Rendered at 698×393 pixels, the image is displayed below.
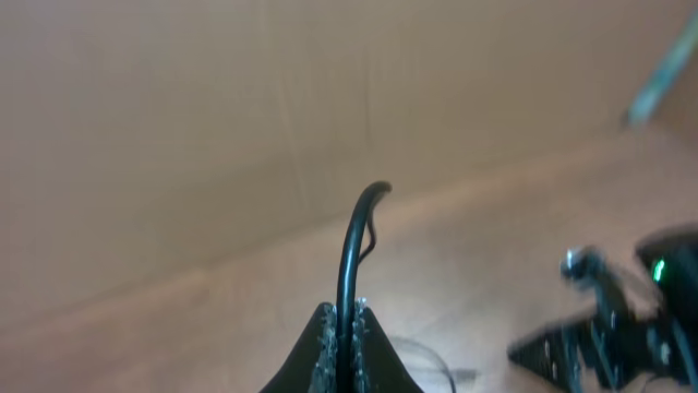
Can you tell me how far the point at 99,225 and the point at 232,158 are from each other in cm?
24.4

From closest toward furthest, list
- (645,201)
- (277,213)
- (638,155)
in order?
(277,213) → (645,201) → (638,155)

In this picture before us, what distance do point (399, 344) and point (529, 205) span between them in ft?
1.36

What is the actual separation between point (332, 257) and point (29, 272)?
1.696ft

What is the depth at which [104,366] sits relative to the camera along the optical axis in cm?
60.1

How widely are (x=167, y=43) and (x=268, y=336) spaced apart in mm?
476

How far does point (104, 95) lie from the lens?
446mm

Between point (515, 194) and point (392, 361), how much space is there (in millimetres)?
800

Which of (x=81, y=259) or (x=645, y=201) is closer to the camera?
(x=81, y=259)

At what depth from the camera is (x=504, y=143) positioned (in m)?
0.78

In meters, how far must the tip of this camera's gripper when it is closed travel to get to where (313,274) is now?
0.61

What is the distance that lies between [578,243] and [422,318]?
349 millimetres

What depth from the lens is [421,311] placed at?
2.046 ft

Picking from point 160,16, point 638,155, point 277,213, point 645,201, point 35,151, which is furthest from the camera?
point 638,155

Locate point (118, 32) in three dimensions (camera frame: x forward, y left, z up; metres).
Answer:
(0.407, 0.269, 0.191)

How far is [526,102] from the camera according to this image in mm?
715

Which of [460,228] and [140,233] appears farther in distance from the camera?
[460,228]

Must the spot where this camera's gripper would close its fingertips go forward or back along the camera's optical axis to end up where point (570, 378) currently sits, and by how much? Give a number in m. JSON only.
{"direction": "forward", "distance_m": 0.245}

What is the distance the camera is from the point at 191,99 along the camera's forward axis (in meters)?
0.49

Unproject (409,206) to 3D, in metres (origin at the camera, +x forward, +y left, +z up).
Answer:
(0.780, -0.130, -0.021)

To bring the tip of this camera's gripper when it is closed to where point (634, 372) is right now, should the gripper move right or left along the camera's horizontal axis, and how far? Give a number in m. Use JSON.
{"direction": "right", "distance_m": 0.273}

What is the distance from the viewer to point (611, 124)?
0.88 meters

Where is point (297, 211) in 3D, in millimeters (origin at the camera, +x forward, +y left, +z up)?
(707, 105, -28)

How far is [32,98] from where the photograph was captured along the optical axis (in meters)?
0.42

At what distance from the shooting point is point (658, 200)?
74.0 cm

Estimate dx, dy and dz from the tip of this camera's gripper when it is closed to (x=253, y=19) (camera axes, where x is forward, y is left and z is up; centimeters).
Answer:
(35.0, 12.1, 25.9)

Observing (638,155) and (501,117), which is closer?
(501,117)
